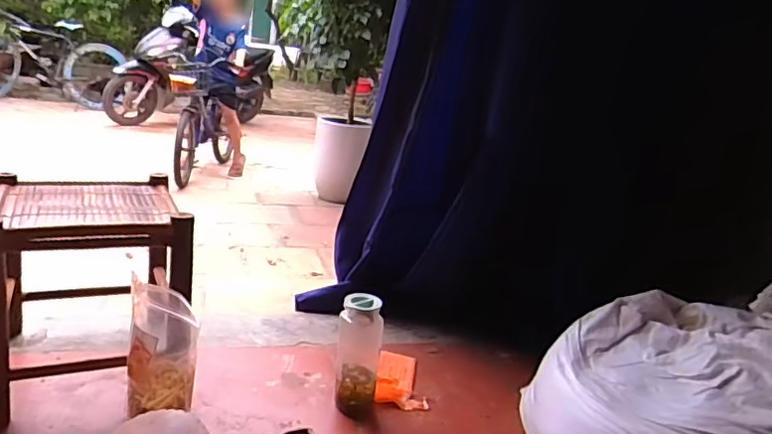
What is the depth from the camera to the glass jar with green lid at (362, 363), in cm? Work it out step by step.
Edges: (364, 292), (354, 419)
True size parallel to the image plane ≈ 26.2 cm
Size in pixels = √((364 − 354)² + (419 − 292)²) = 127 px
Focal length ≈ 550 px
Distance from the camera = focal length × true size / size in pixels = 550 × 26.2 / 127 = 113.5 cm
